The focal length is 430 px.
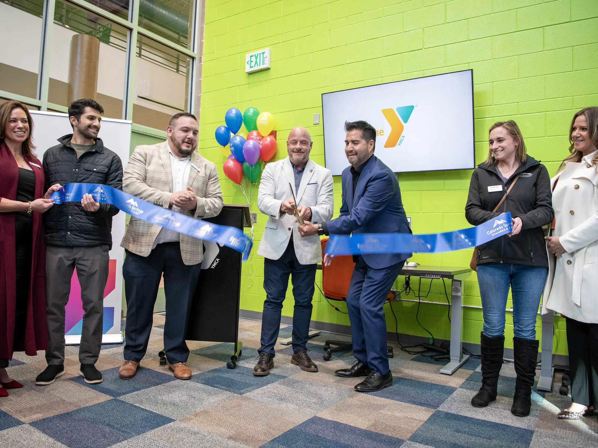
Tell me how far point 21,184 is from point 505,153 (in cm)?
264

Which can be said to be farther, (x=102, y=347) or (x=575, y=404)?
(x=102, y=347)

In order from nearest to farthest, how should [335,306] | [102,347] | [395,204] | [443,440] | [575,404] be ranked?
[443,440], [575,404], [395,204], [102,347], [335,306]

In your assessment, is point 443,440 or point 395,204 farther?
point 395,204

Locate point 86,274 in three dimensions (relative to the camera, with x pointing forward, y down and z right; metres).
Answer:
(2.53, 0.30, -1.26)

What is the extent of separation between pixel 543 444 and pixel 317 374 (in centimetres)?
136

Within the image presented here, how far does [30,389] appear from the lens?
230 cm

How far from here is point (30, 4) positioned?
393 centimetres

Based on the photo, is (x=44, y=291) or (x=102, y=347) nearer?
(x=44, y=291)

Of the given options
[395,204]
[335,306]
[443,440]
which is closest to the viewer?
[443,440]

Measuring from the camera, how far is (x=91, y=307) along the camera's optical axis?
254 cm

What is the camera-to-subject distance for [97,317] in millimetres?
2560

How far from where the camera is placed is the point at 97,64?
14.8 ft

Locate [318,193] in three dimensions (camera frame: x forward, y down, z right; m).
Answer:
(3.00, -0.21, 0.13)

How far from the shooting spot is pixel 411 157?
3.92m

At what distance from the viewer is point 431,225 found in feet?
12.7

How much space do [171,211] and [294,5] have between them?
3.32 metres

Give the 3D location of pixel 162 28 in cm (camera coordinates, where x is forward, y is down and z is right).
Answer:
(519, -236, -165)

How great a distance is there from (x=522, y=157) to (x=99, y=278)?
2.51 meters

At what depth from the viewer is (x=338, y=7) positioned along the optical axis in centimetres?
445

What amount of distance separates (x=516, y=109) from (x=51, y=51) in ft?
13.8

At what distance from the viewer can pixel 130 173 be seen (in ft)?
8.77

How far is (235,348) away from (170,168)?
1.34 meters
